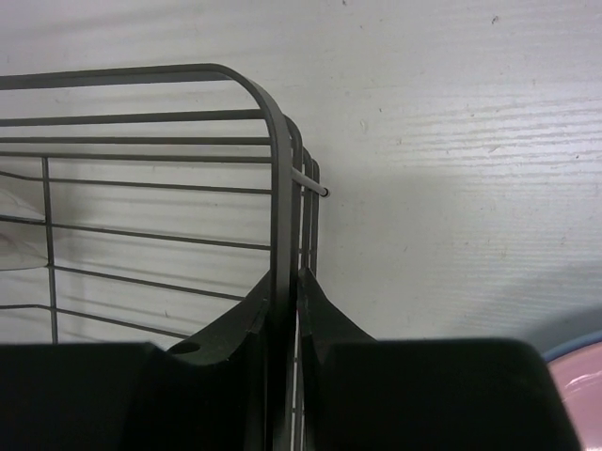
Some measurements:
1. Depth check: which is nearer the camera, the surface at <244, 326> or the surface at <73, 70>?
the surface at <244, 326>
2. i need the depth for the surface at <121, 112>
about 24.8 cm
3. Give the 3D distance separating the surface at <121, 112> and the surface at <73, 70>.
about 5.7 cm
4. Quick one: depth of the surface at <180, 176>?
about 24.1 cm
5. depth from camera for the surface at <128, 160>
about 25.2 cm
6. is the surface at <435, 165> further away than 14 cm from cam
yes
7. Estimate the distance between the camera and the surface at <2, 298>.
about 31.4 cm
